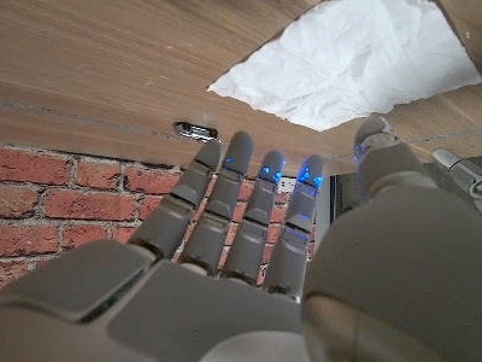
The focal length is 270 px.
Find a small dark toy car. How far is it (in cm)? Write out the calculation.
Pixel: (195, 132)
Opposite edges: (174, 127), (217, 137)
Size in the image = √((217 - 174)² + (137 - 127)²) = 44 px
Physical size ≈ 6.7 cm
Depth = focal length · physical size / size in the image = 270 · 6.7 / 44 = 41.1 cm
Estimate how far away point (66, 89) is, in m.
0.301
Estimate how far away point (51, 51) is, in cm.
22.9
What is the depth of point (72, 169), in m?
0.602
